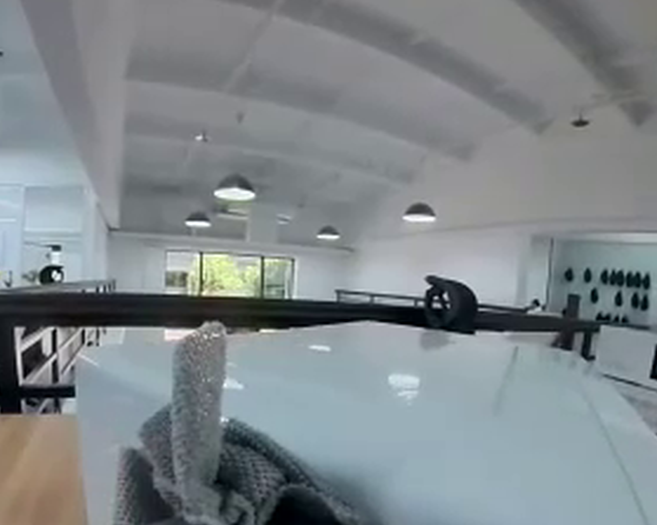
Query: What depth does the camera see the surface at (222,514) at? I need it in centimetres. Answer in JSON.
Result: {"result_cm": 7.8}
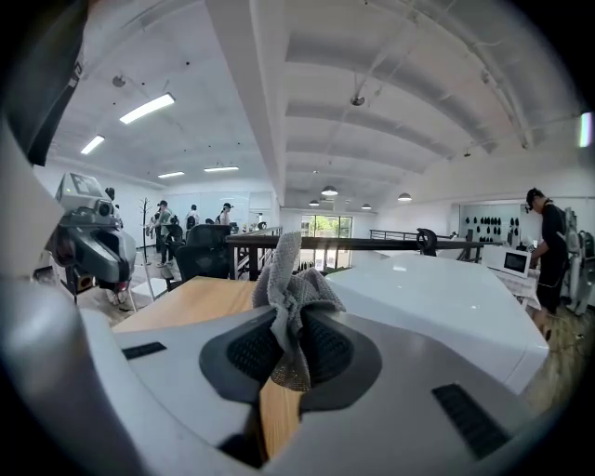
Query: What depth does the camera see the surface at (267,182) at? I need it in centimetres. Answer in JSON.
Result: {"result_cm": 527.2}
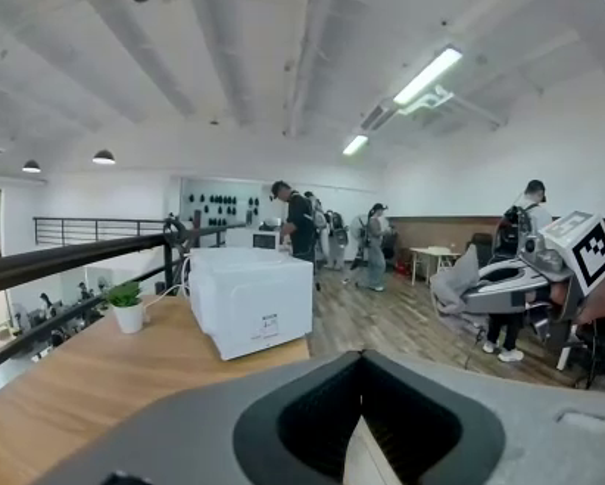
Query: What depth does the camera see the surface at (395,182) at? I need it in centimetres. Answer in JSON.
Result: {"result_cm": 521.0}
